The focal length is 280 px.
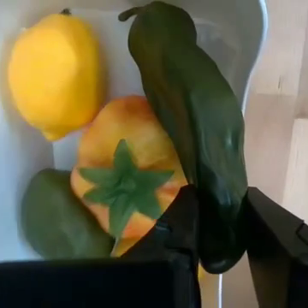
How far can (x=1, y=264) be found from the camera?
1.51 inches

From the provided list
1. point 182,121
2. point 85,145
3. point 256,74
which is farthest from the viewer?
point 256,74

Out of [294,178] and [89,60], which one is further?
[294,178]

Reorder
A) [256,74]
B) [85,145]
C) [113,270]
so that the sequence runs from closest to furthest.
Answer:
[113,270]
[85,145]
[256,74]

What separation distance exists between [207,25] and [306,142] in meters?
0.100

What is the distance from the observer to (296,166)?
0.594 feet

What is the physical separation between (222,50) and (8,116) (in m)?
0.133

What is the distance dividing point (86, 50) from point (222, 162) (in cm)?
10.3

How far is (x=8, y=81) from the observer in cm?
16.0

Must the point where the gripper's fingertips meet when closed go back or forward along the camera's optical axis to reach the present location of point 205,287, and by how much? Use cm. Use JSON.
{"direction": "forward", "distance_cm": 5.4}

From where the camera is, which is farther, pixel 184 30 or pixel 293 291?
pixel 184 30

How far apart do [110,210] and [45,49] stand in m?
0.088

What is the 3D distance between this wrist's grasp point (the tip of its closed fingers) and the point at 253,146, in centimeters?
9.2

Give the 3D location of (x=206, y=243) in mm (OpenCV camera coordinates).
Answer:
(18, 29, 90)

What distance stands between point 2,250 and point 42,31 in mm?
129

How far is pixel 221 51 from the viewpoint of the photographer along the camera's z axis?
16.8cm

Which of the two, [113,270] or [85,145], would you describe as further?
[85,145]

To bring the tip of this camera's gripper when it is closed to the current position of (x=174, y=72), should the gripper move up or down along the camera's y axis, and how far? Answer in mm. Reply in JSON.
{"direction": "up", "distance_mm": 50}

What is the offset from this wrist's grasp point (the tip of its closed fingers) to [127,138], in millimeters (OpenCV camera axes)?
(-38, -26, 26)

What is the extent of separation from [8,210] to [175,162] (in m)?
0.117

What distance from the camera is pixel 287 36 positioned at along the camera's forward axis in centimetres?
16.1

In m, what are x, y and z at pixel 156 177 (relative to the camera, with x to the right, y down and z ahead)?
(0.002, 0.011, 0.128)

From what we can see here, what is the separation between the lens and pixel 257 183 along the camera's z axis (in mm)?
191

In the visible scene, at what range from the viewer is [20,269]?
0.038m

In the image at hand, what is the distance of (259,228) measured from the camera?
7.8 cm

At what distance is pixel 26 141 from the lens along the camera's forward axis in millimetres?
189

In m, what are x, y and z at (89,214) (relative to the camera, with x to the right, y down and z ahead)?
(-0.037, 0.036, 0.170)
